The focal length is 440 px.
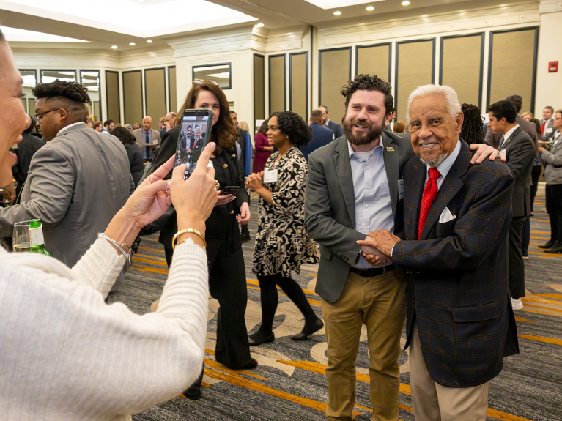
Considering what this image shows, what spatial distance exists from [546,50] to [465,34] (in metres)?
1.79

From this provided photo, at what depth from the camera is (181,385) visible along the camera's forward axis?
2.18 ft

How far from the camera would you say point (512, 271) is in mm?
3638

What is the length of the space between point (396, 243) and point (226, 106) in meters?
1.37

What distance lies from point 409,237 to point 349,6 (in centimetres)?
959

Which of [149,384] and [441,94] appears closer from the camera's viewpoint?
[149,384]

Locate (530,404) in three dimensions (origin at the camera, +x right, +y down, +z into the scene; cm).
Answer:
(138, 108, 241)

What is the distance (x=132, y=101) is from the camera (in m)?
16.0

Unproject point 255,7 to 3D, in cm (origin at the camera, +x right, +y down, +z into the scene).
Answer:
(-60, -476, 1020)

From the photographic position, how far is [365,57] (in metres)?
11.5

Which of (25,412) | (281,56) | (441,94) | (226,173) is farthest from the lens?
(281,56)

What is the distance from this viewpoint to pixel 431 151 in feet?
5.63

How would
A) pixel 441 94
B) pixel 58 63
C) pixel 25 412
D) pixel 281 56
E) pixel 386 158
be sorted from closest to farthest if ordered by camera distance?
pixel 25 412 → pixel 441 94 → pixel 386 158 → pixel 281 56 → pixel 58 63

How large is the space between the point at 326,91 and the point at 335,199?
10545mm

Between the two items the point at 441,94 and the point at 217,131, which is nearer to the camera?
the point at 441,94

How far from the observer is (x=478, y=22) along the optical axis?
10113 mm

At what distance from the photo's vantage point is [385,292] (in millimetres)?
2000

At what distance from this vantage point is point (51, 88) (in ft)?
7.75

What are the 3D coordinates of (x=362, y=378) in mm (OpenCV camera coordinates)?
(505, 1046, 2697)

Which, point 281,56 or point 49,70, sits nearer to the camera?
point 281,56

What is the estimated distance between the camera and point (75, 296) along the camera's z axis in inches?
22.5

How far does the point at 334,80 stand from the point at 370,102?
10.3m

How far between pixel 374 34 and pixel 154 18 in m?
6.80
